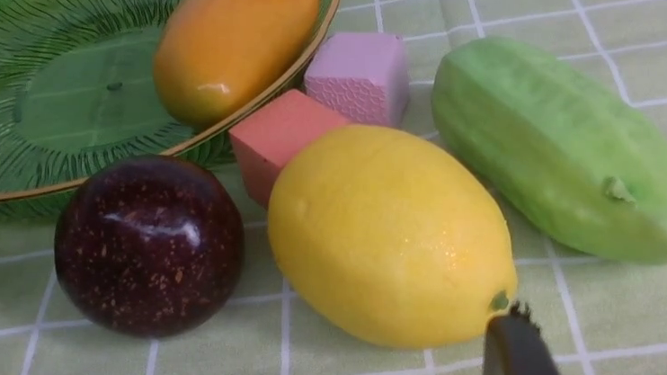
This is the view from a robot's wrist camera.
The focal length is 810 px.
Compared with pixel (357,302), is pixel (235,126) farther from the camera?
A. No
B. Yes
B

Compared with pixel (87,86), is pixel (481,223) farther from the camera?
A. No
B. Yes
A

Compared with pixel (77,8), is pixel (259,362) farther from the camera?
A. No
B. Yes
A

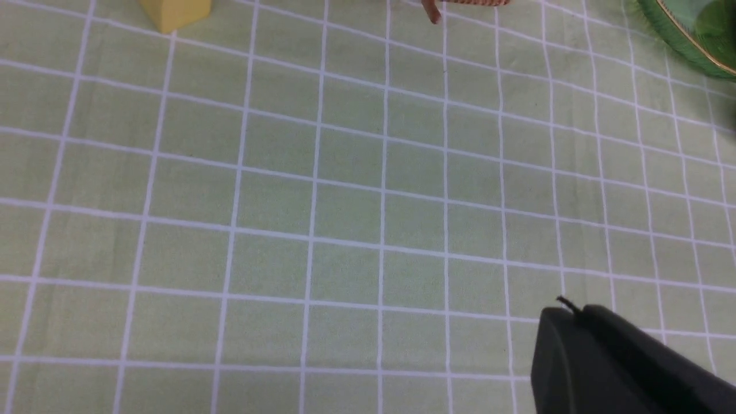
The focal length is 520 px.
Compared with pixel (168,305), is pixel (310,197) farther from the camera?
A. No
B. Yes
B

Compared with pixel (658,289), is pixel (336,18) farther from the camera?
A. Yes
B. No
B

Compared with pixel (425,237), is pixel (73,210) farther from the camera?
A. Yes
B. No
B

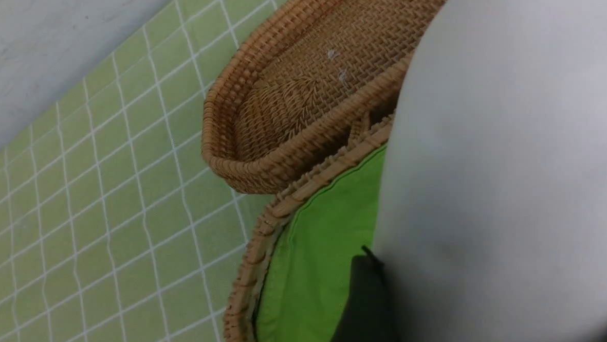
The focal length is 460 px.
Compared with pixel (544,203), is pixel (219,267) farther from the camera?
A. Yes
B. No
A

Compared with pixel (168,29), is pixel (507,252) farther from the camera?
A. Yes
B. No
B

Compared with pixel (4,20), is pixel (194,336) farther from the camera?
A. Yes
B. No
B

